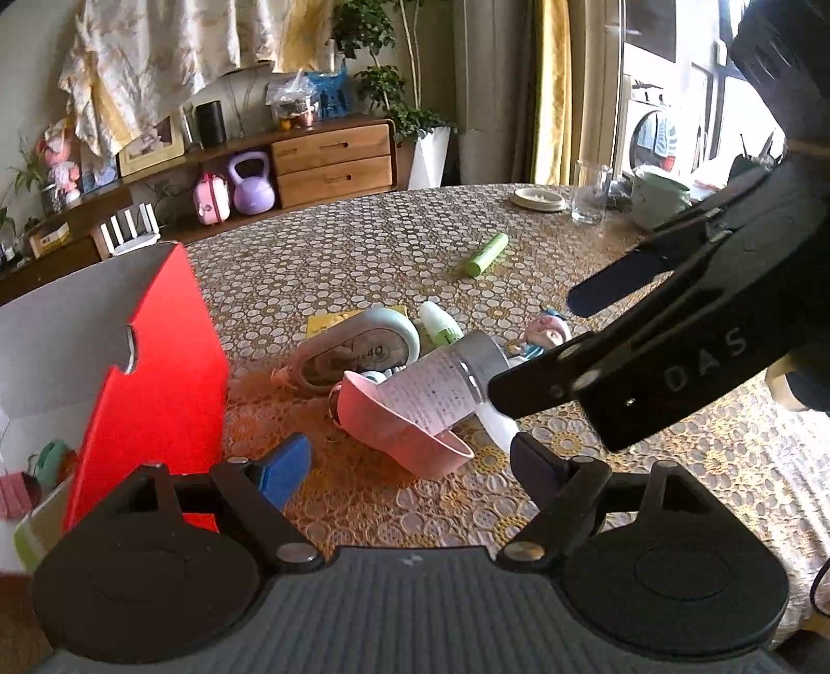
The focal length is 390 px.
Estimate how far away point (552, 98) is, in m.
1.341
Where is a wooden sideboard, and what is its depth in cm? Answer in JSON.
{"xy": [332, 161], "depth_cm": 146.1}
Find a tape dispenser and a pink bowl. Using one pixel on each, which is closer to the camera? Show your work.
Tape dispenser: pixel (363, 353), depth ≈ 23.8 cm
Pink bowl: pixel (410, 431), depth ≈ 17.1 cm
Compare the depths: 17.1 < 23.8
Closer: pink bowl
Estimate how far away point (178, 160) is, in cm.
130.0
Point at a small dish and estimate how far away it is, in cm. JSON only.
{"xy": [537, 199], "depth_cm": 53.1}
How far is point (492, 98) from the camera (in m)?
1.478
